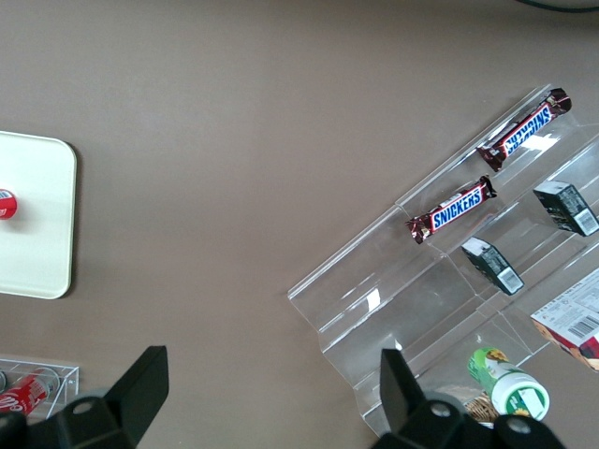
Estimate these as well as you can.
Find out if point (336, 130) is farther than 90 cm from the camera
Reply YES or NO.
NO

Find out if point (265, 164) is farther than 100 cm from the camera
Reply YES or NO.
NO

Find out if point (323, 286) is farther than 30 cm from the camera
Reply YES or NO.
YES

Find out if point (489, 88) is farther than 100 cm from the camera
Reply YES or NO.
NO

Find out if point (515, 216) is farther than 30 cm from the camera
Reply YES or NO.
YES

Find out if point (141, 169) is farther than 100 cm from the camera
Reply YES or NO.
NO

